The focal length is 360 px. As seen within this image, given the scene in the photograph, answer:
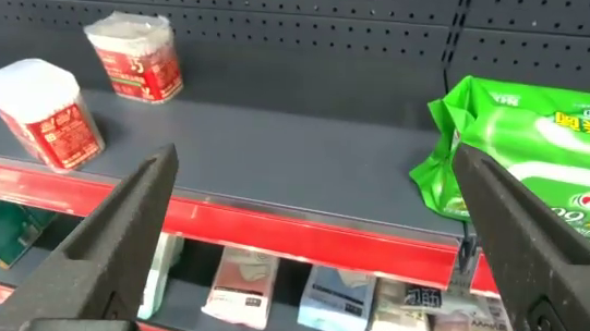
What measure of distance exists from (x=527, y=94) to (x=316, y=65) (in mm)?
281

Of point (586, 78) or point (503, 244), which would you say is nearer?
point (503, 244)

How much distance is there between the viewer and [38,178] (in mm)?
357

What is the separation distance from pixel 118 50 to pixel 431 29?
37.9cm

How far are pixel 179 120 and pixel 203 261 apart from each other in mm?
424

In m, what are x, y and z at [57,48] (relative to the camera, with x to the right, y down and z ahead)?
(-0.349, -0.172, 0.512)

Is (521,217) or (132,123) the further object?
(132,123)

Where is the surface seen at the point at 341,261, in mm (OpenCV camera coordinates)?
(41, 85, 316)

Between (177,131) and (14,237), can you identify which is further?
(14,237)

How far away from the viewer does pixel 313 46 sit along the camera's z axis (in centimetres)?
50.4

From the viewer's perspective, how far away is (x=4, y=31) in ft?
1.789

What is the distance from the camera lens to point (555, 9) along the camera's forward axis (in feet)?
1.377

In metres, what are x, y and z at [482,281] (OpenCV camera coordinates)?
(0.152, 0.095, 0.293)

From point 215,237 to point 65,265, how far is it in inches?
10.54

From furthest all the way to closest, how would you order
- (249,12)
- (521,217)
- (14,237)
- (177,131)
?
(14,237)
(249,12)
(177,131)
(521,217)

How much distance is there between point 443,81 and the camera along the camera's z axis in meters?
0.466

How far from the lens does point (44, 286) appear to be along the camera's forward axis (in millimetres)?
70

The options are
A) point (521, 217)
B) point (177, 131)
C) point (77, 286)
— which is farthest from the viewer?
point (177, 131)

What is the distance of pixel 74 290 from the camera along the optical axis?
6.9 centimetres

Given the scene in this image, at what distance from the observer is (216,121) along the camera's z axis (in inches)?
15.83

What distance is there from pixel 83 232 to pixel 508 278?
106 mm

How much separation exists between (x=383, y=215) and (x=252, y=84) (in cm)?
24.4

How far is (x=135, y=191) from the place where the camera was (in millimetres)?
99
